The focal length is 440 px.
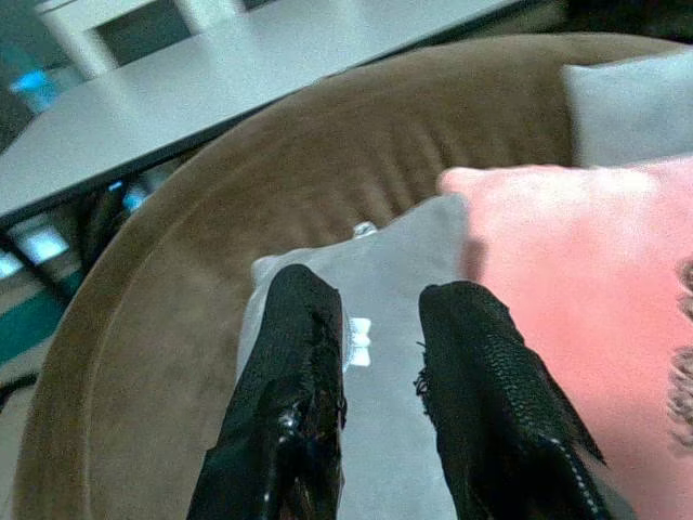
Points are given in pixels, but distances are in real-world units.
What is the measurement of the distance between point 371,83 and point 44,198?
0.459 m

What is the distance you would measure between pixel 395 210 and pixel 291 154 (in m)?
0.135

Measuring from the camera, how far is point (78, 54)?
3.520 ft

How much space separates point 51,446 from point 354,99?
45.8cm

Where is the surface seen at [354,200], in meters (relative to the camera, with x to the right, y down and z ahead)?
(0.007, -0.062, 0.496)

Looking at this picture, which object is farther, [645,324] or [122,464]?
[122,464]

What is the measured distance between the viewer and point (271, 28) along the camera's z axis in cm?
90.4

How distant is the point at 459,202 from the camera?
36.4 cm

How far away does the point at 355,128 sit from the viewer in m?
0.500

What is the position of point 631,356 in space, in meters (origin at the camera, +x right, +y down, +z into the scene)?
(0.171, 0.061, 0.262)

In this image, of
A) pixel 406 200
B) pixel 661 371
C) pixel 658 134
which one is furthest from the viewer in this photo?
pixel 406 200

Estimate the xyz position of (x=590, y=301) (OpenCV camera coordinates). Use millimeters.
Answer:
(156, 29, 281)

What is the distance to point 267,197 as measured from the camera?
488 millimetres

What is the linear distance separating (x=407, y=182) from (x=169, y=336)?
300 millimetres

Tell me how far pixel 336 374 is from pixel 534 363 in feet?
0.102

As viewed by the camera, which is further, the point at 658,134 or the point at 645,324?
the point at 658,134

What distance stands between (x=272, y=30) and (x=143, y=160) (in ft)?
1.529

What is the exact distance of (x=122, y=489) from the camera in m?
0.370

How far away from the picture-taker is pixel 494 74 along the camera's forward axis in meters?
0.493

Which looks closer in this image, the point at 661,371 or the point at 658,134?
the point at 661,371

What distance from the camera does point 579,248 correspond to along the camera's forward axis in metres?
0.291

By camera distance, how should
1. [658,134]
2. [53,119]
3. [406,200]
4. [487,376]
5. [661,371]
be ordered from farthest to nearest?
[53,119]
[406,200]
[658,134]
[661,371]
[487,376]

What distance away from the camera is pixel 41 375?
41.6cm
